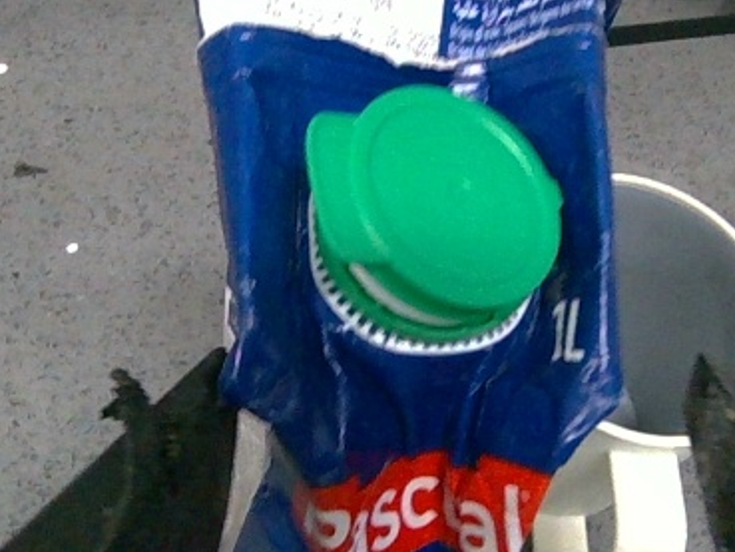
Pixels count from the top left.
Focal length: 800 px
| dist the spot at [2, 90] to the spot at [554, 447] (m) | 0.336 |
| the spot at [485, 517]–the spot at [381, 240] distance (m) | 0.035 |
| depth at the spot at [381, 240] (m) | 0.078 |
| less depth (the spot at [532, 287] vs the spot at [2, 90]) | spot at [532, 287] |
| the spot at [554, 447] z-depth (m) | 0.086 |
